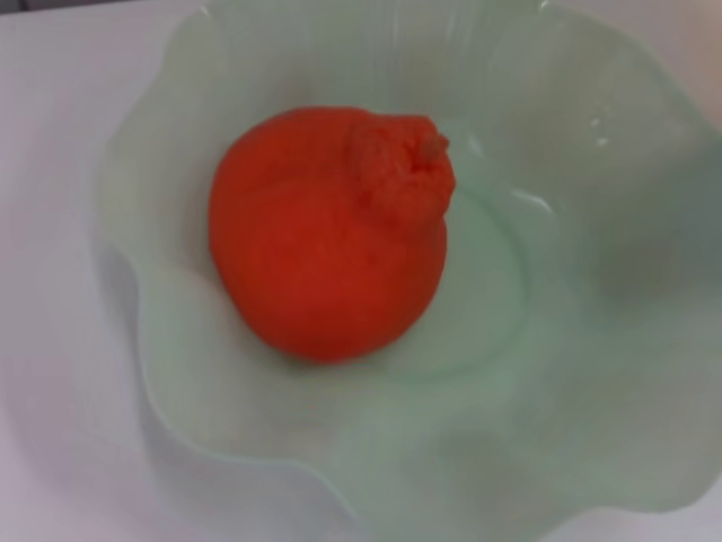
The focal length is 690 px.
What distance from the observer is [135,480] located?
21.9 cm

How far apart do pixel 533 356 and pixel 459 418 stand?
4.1cm

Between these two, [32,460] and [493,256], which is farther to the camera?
[493,256]

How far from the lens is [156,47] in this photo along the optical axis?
0.303 meters

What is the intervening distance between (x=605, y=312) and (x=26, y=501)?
0.706 ft

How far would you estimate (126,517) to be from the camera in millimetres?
213

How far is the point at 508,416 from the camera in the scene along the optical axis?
0.251m

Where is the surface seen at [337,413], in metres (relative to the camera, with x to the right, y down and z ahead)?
(-0.005, 0.048, 0.237)

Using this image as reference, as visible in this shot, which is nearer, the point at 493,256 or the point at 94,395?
the point at 94,395

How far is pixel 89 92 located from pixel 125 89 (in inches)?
0.56

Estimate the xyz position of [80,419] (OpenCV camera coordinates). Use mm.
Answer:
(-88, 47, 225)

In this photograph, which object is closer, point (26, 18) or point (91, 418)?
point (91, 418)

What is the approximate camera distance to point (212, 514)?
21.8 cm

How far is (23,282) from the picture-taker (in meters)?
0.243

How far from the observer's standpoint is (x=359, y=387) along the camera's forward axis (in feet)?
0.805

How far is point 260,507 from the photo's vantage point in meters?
0.221

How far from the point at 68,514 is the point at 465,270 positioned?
0.542 ft

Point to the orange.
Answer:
(333, 232)
